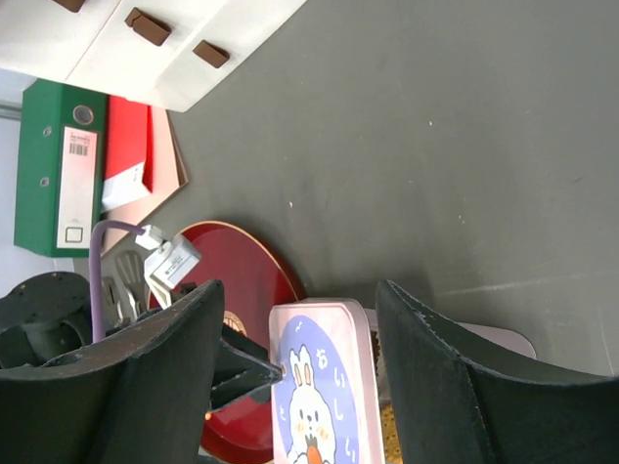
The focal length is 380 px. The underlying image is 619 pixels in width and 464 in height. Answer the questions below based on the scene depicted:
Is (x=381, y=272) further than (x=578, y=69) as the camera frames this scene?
Yes

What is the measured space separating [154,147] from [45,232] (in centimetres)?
22.1

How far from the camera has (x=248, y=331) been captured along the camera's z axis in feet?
1.531

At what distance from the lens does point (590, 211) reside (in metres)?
0.263

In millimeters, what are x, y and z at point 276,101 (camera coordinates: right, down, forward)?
(-37, -147, 430)

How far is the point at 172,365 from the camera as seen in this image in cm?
9.0

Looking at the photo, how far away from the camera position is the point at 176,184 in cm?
52.5

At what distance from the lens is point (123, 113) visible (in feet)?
1.993

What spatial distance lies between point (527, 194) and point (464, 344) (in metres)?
0.243

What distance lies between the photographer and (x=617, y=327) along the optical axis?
0.256m

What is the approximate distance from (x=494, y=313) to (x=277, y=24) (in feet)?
1.190

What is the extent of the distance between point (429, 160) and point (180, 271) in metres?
0.238

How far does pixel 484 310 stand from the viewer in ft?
1.006

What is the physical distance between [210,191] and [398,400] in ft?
1.414

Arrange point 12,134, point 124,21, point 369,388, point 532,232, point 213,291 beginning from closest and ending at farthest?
point 213,291 → point 369,388 → point 532,232 → point 124,21 → point 12,134

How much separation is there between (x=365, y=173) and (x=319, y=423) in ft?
0.745

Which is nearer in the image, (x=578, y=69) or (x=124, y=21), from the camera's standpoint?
(x=578, y=69)

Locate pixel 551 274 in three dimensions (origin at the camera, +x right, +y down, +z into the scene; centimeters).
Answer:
(17.7, 3.1, 27.8)

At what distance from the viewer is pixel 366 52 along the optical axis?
361 millimetres

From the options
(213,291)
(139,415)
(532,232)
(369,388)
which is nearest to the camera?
(139,415)

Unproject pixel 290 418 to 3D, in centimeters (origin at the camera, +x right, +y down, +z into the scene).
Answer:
(-1.8, 18.2, 37.1)

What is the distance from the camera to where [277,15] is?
407mm
